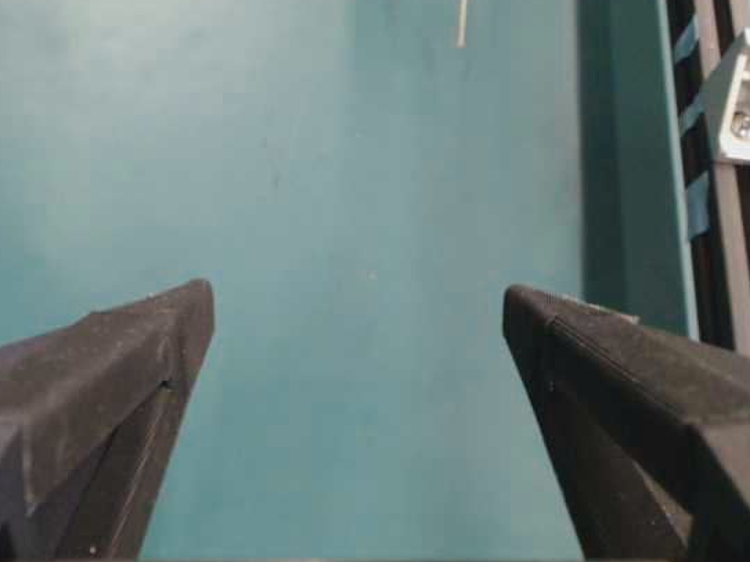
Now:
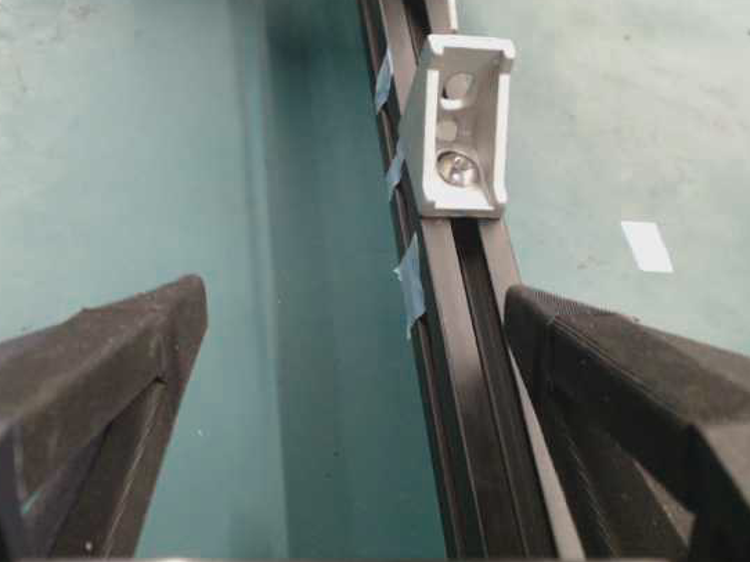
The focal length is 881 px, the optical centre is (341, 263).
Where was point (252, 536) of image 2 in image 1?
hidden
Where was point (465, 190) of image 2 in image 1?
[749, 144]
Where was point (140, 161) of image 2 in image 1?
[483, 82]
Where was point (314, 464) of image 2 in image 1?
hidden
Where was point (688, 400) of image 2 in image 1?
on the gripper
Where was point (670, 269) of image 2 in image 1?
out of view
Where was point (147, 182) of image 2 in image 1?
[488, 100]
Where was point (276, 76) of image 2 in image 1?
[585, 14]
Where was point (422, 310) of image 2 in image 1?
[704, 229]
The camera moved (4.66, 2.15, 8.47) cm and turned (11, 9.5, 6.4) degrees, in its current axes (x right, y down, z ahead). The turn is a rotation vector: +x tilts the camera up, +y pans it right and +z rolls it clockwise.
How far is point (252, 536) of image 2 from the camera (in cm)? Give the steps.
In image 1: hidden, so can't triangulate
Depth ≈ 17.6 cm
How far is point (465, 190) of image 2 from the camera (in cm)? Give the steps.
In image 1: (749, 144)
Lens distortion: small
Without the rotation = (749, 144) rotated by (-11, -9.5, -6.4) degrees = (574, 282)
Disparity in x = 574 − 465 = 109 px
Pixels from centre = 574 − 341 = 233 px
Depth = (focal length × move right − pixels from centre × move ahead) / disparity = (881 × 4.66 − 233 × 8.47) / 109 = (4105.46 − 1973.51) / 109 = 2131.95 / 109 = 19.6 cm
